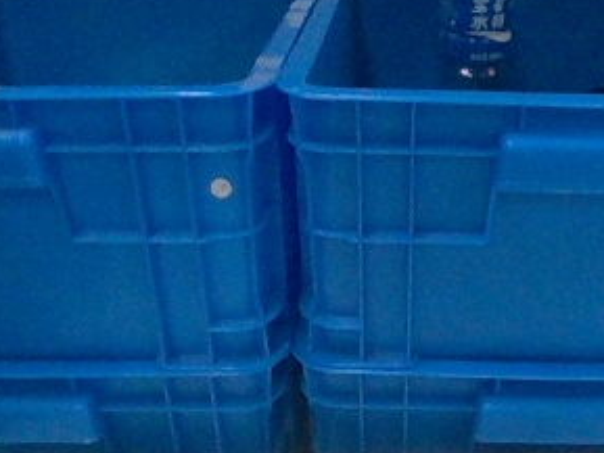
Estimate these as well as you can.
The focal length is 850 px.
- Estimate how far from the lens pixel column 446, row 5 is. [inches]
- about 27.4 inches
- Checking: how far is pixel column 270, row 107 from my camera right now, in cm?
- about 42.5 centimetres
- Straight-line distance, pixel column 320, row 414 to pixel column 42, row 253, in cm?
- about 17.5 centimetres
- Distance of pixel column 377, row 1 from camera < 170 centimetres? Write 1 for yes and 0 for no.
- 1
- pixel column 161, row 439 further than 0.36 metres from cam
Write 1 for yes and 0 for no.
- 1
